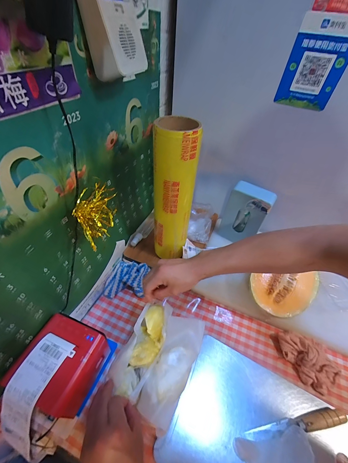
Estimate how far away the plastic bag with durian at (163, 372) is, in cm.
40.3
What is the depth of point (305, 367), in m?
0.446
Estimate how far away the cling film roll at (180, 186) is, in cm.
48.6
